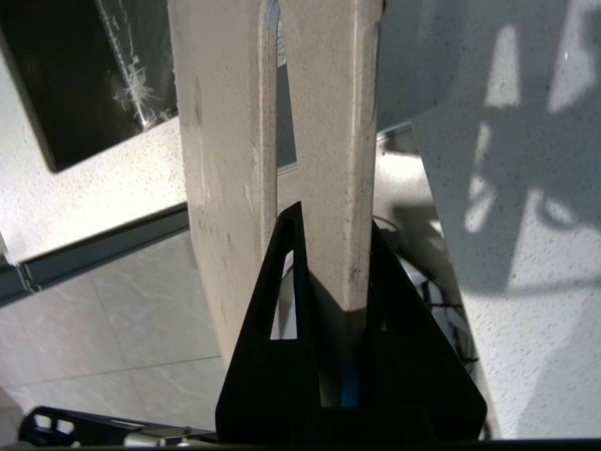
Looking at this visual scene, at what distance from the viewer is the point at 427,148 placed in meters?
0.390

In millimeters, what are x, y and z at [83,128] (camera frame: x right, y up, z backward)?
(-366, 163, -659)

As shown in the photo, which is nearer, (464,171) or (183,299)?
(464,171)

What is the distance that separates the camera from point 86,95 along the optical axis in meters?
0.679

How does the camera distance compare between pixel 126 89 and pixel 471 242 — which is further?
pixel 126 89

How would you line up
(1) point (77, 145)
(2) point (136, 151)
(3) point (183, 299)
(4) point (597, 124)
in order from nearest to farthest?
(4) point (597, 124)
(2) point (136, 151)
(1) point (77, 145)
(3) point (183, 299)

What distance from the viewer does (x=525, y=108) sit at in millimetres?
358

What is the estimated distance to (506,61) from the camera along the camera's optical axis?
356mm

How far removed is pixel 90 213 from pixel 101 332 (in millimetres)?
1512

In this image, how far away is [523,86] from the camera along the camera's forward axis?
35.5 centimetres

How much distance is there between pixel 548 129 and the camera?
356mm

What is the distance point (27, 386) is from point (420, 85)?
257.4cm

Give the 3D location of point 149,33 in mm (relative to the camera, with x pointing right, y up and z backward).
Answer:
(-276, 350, -721)

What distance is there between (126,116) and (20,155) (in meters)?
0.208

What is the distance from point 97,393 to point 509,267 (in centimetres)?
208.6

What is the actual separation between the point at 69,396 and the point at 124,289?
2.546ft

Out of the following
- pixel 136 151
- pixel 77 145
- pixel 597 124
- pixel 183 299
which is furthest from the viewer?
pixel 183 299

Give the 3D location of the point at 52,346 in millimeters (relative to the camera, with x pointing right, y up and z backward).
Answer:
(-1263, -615, -1975)

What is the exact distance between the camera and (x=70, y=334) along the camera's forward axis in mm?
1906

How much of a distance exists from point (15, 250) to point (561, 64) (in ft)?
2.504

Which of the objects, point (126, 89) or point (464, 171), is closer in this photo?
point (464, 171)

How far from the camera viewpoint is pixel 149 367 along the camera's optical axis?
1.761 metres

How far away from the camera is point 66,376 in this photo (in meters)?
1.979
